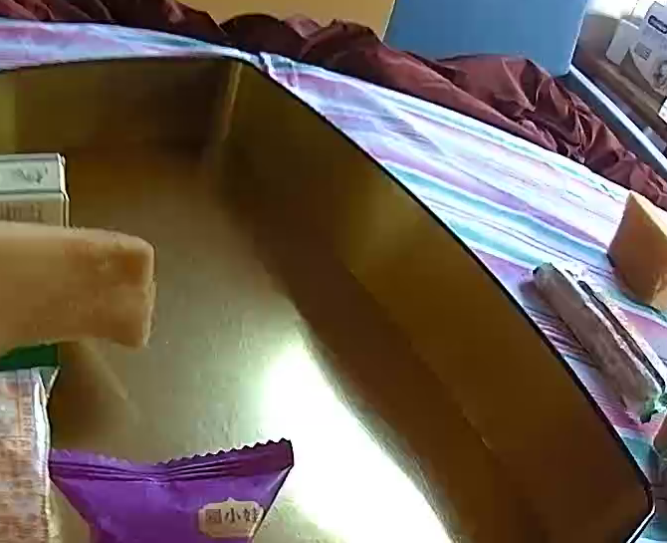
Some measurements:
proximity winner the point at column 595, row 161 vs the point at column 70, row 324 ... The point at column 70, row 324
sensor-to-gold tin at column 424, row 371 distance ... 249 mm
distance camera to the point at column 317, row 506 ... 186 mm
